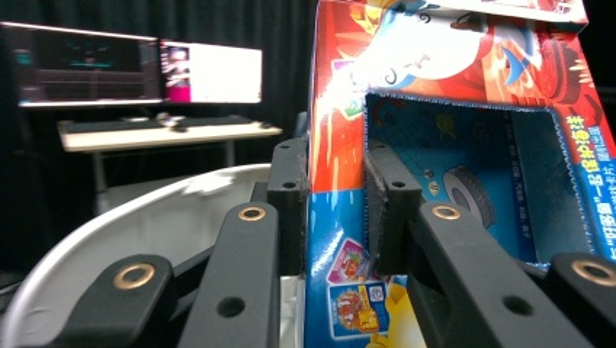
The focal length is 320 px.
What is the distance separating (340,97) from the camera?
108mm

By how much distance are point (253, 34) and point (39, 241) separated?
62.90 inches

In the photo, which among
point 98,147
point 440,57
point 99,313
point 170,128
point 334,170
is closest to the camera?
point 99,313

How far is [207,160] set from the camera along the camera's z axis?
2.158 m

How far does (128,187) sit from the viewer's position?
1.786 m

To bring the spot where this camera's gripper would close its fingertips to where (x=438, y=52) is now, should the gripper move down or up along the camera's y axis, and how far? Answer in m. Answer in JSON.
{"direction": "up", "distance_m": 0.053}

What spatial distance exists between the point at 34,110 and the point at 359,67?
1834 millimetres

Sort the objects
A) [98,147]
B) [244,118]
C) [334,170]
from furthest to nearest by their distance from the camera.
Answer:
[244,118] → [98,147] → [334,170]

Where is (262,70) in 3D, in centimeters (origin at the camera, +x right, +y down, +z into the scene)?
(-31.2, -70.8, 214.0)

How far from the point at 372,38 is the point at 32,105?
1792mm

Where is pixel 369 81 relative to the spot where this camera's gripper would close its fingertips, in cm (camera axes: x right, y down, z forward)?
(1.3, -3.6, 0.3)

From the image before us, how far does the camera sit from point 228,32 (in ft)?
6.239

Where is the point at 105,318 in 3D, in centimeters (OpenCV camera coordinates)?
(-3.2, 2.3, 4.9)

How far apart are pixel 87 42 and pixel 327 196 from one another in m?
1.817

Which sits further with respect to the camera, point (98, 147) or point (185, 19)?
point (185, 19)

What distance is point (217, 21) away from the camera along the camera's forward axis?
183.9 cm

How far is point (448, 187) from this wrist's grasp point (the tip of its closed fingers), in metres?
0.080

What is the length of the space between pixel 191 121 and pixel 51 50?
2.222 feet

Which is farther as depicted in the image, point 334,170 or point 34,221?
point 34,221

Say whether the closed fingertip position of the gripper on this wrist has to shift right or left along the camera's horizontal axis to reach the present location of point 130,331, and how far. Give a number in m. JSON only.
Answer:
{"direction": "left", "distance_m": 0.037}

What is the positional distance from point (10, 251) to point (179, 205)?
1.754m

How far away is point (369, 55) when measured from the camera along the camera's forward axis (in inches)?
4.71

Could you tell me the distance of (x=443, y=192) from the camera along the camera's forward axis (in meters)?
0.161

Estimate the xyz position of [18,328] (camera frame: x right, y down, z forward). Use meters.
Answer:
(-0.092, 0.049, 0.100)

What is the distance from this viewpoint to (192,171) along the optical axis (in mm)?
2120

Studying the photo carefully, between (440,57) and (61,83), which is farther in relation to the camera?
(61,83)

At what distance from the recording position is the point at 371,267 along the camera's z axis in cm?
9.0
